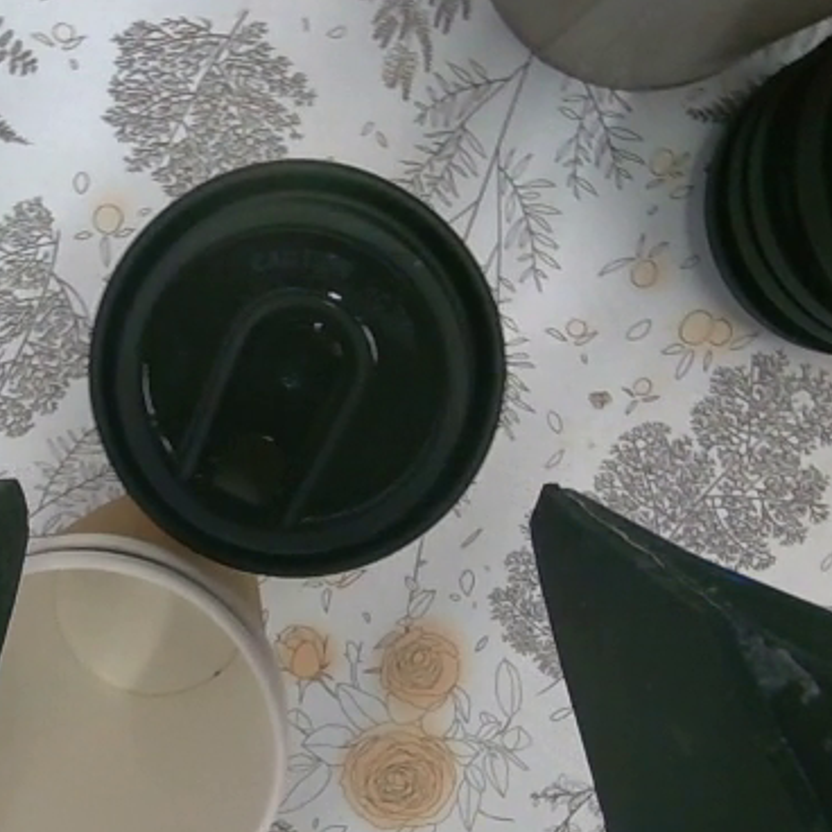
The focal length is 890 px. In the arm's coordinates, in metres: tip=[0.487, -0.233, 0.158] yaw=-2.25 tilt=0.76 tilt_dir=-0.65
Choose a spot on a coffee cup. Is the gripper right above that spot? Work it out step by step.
Coffee cup: pixel (120, 792)
Going straight down, the gripper lands at: (284, 470)
Gap right in the image ≈ -0.042 m
Gap up in the image ≈ -0.093 m
Image right, in the arm's axes = (cos(yaw), sin(yaw)) = (cos(-2.25), sin(-2.25)) = (-0.628, -0.778)
Image up, in the arm's axes = (-sin(yaw), cos(yaw)) = (0.778, -0.628)
Move = gap right * image right + gap up * image up = -0.042 * (-0.628, -0.778) + (-0.093) * (0.778, -0.628) = (-0.046, 0.091) m
New position = tip + move = (0.487, -0.233) + (-0.046, 0.091) = (0.441, -0.142) m
Distance to move = sqrt((-0.046)^2 + 0.091^2) = 0.102 m
Lined up (within 0.02 m)? 0.102 >= 0.02, so no
